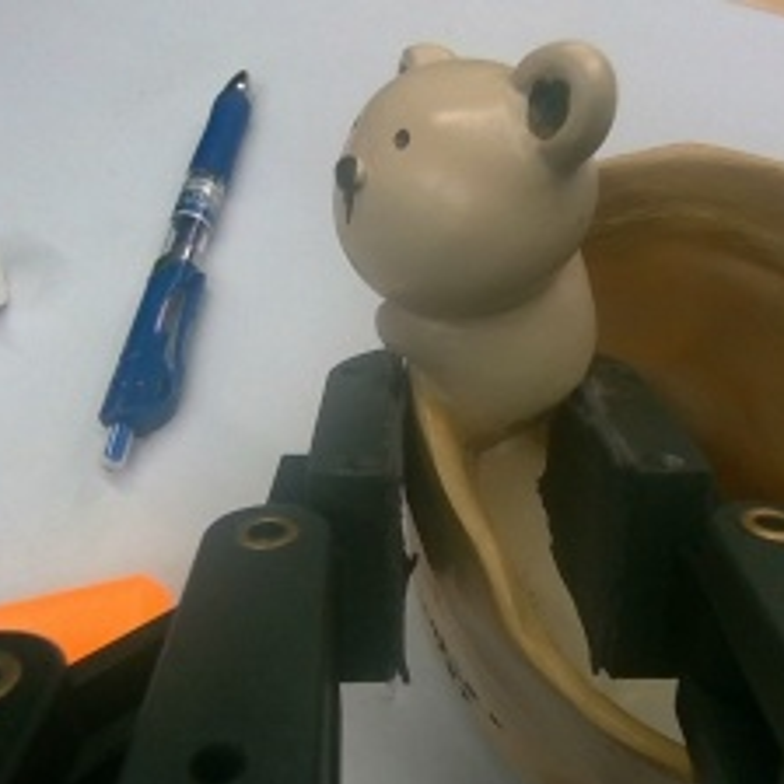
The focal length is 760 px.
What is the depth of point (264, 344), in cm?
19.2
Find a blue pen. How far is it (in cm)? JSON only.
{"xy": [141, 393], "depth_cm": 17.4}
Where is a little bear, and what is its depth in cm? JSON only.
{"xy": [467, 180], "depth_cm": 6.3}
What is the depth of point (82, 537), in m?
0.165
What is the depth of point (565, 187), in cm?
6.5
